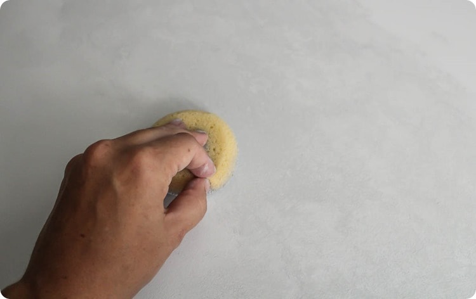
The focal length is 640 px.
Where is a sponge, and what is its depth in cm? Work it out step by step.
Pixel: (212, 146)
Edges: (197, 110), (218, 188)
Apparent size = √((218 - 197)² + (188 - 110)²) = 81 px
Actual size ≈ 8.0 cm
Depth = focal length × actual size / apparent size = 640 × 8.0 / 81 = 63.2 cm
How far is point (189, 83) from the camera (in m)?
0.667
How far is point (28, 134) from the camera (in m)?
0.649
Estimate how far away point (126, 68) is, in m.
0.673
